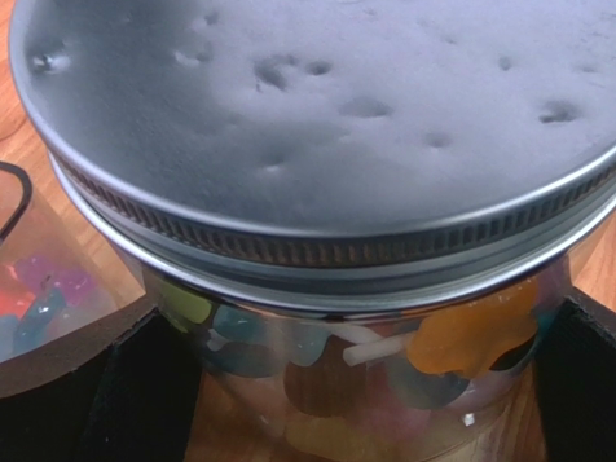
Query: What's the as-the-crow-flies distance from the point at x=43, y=22 to the point at x=99, y=62? (in centimetres) Format: JSON
Result: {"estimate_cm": 1.1}
Query: What's the as-the-crow-flies distance from the point at x=480, y=352 to the point at x=396, y=351? (in centimetres) Format: JSON
Result: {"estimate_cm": 1.5}
Query: What's the as-the-crow-flies distance from the point at x=86, y=231 to the point at x=297, y=44? (in centimetres) Format: JSON
Result: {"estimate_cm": 13.6}
Query: camera to the point at x=43, y=22 distance pls
(in centimetres) Format: JSON
Result: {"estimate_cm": 6.8}
Query: depth of the point at x=396, y=351
(in centimetres) Format: JSON
Result: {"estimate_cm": 6.8}
Query: What's the camera's distance to the point at x=99, y=62? (in centimetres) Format: JSON
Result: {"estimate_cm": 6.3}
Query: Is the point at x=480, y=352 at less than 5 centimetres from the camera? Format: JSON
Result: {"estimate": false}
Query: Depth estimate for the point at x=297, y=44, please. (in centimetres) Format: JSON
Result: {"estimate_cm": 6.1}
